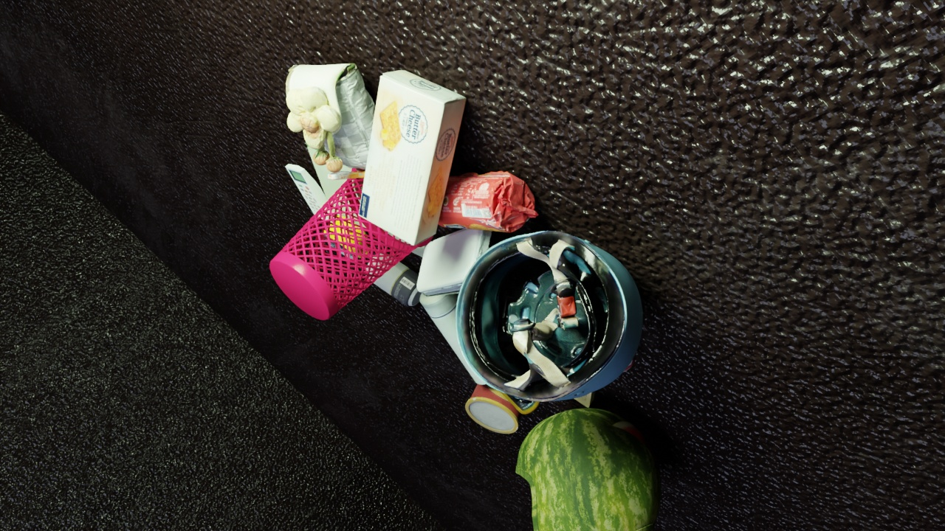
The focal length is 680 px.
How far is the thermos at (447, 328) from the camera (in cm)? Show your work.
Opposite edges: (421, 294), (484, 384)
Actual size across the line of sight ≈ 21.2 cm
Apparent size = √((484 − 421)² + (384 − 294)²) = 110 px
Distance from the camera = focal length × actual size / apparent size = 680 × 21.2 / 110 = 131.1 cm
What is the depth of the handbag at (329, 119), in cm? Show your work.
Opposite edges: (332, 64), (332, 173)
Actual size across the line of sight ≈ 15.9 cm
Apparent size = 173 − 64 = 109 px
Distance from the camera = focal length × actual size / apparent size = 680 × 15.9 / 109 = 99.2 cm
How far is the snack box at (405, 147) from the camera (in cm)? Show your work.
Opposite edges: (426, 79), (391, 235)
Actual size across the line of sight ≈ 21.4 cm
Apparent size = √((426 − 391)² + (235 − 79)²) = 160 px
Distance from the camera = focal length × actual size / apparent size = 680 × 21.4 / 160 = 90.9 cm
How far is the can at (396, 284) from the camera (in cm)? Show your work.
Opposite edges: (381, 276), (419, 301)
Actual size across the line of sight ≈ 8.9 cm
Apparent size = √((419 − 381)² + (301 − 276)²) = 45 px
Distance from the camera = focal length × actual size / apparent size = 680 × 8.9 / 45 = 134.5 cm
